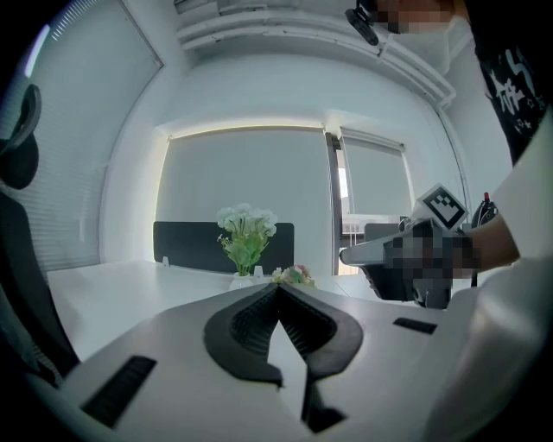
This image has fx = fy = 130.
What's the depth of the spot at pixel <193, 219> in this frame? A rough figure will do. 76 cm
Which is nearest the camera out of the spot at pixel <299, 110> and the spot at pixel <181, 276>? the spot at pixel <181, 276>
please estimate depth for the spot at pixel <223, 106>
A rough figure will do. 65 cm
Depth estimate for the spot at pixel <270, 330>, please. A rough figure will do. 9 cm
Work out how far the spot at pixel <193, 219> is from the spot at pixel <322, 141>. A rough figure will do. 102 cm
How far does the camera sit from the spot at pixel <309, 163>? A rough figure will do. 78 cm
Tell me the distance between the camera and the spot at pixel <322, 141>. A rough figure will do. 80 cm
